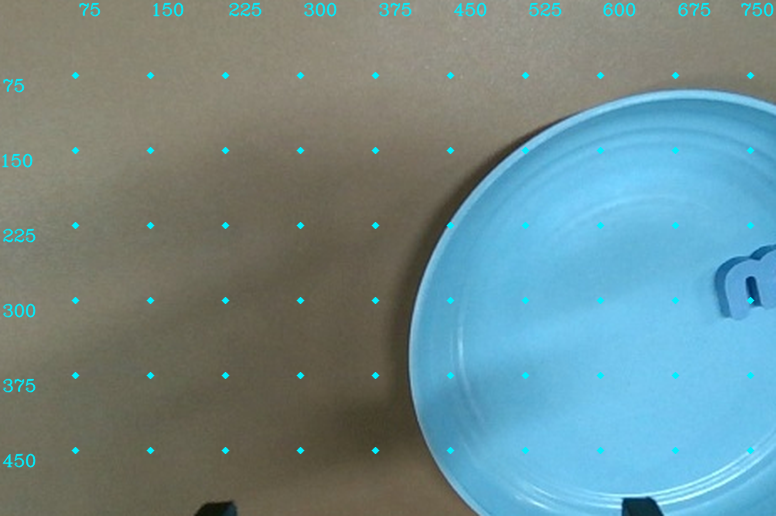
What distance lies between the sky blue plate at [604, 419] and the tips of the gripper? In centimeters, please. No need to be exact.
13cm

